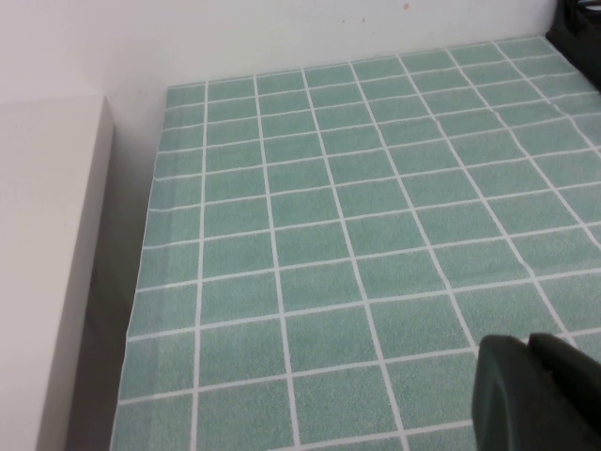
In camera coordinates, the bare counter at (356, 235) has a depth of 411 mm.
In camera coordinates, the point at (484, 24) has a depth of 618 mm.
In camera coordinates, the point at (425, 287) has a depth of 369 mm.
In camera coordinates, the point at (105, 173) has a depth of 529 mm.
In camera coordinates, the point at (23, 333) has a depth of 345 mm.
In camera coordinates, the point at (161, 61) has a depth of 575 mm.
